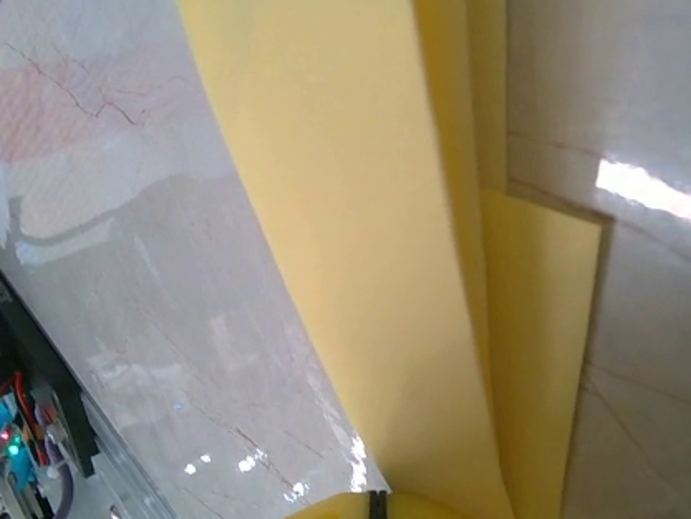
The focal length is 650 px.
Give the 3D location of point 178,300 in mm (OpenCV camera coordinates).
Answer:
(-35, 9, 138)

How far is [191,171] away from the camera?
10.8 cm

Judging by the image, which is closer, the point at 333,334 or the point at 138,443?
the point at 333,334

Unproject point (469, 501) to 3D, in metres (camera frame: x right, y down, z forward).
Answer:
(0.015, 0.029, 0.076)

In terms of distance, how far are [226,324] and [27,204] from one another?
0.462 ft

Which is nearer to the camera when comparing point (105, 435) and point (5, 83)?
point (5, 83)

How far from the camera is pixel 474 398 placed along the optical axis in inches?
2.59

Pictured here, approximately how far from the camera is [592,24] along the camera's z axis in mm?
45

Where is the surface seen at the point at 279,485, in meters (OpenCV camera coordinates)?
(-0.013, 0.046, 0.131)

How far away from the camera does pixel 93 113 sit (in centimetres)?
13.7

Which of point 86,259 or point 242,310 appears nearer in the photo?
point 242,310

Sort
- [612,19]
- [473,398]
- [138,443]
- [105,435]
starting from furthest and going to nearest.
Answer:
[105,435] > [138,443] > [473,398] > [612,19]

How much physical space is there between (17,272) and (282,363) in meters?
0.248

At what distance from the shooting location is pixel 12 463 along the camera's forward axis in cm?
39.3

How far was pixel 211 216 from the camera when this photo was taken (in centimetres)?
10.9

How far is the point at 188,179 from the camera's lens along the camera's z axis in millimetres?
111

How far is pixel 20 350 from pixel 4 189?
11.7 centimetres

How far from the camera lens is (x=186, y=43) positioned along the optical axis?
0.093 m

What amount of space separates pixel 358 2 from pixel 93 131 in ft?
0.335

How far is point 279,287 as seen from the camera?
9.8 centimetres

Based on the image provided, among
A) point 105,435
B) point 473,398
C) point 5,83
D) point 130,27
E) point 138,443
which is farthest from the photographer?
point 105,435

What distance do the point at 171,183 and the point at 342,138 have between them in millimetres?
60
